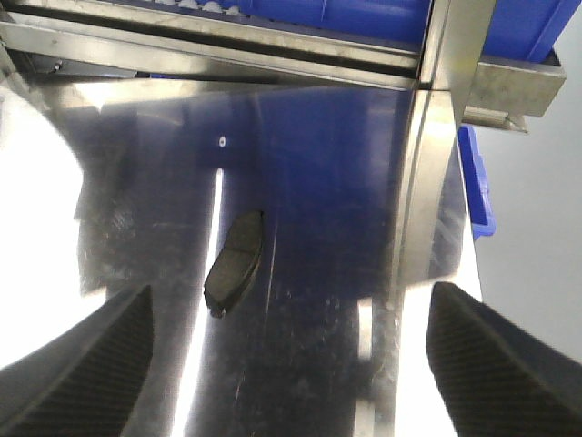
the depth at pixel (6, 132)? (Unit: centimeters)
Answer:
56.1
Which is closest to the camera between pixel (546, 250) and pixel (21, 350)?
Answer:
pixel (21, 350)
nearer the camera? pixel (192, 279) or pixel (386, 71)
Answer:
pixel (192, 279)
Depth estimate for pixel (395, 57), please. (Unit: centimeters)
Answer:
61.4
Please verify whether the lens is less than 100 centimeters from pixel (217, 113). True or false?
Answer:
true
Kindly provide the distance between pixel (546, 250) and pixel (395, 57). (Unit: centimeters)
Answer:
97.6
